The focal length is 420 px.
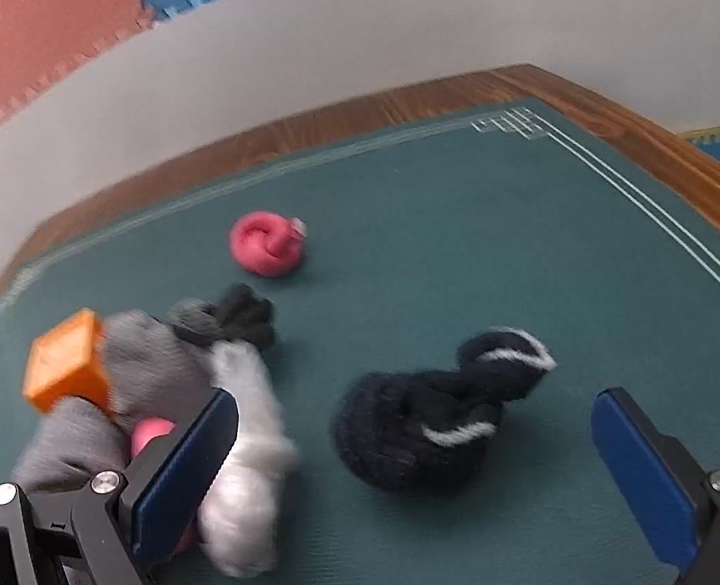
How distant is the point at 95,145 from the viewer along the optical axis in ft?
2.003

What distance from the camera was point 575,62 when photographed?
59.0 cm

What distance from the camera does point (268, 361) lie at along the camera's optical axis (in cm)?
23.8

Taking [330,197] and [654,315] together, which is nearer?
[654,315]

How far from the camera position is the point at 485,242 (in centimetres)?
26.5

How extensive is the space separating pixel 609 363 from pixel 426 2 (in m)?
0.597

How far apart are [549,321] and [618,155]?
20.9cm

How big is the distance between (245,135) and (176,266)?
0.342 meters

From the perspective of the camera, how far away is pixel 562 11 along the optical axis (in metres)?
0.531

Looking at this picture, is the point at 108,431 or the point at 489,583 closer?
the point at 489,583

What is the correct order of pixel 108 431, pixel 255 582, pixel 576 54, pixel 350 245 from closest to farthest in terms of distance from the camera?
pixel 255 582
pixel 108 431
pixel 350 245
pixel 576 54

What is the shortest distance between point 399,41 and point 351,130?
8.35 inches

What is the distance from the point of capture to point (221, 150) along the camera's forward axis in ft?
1.913

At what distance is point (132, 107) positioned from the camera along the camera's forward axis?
584mm

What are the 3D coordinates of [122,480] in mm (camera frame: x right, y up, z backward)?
(-50, -39, -72)

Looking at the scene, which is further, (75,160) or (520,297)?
(75,160)

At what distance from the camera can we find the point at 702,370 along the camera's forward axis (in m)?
0.150

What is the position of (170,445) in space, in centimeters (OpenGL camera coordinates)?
(-4.4, -3.5, -8.5)

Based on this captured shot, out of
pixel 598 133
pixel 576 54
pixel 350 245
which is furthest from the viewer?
pixel 576 54

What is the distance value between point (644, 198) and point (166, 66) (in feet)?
2.203

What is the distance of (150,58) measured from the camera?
541mm

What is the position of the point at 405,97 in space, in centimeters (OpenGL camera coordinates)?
(5.9, 27.7, -55.3)

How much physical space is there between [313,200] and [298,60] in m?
0.348
